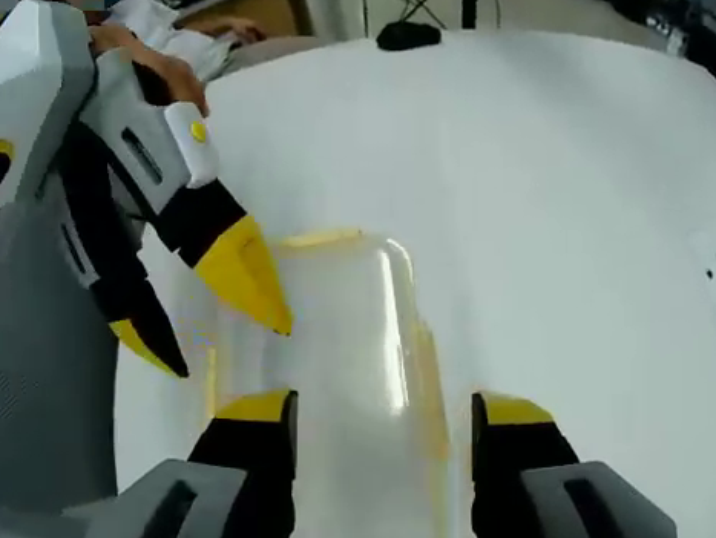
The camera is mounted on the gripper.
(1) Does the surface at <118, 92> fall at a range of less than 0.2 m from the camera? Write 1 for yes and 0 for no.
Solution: 1
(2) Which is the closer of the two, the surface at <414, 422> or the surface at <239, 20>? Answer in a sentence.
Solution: The nearer to the camera, of the surface at <414, 422> and the surface at <239, 20>, is the surface at <414, 422>.
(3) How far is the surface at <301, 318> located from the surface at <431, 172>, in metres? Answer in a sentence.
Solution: The surface at <301, 318> and the surface at <431, 172> are 0.167 m apart.
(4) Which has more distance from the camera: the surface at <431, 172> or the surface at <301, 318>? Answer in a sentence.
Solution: Between the surface at <301, 318> and the surface at <431, 172>, the greater distance from the camera belongs to the surface at <431, 172>.
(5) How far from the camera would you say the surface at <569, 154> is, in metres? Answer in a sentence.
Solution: From where the picture was taken, the surface at <569, 154> is about 0.261 m away.
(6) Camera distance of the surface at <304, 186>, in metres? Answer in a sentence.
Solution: As far as I can tell, the surface at <304, 186> is 0.293 m from the camera.
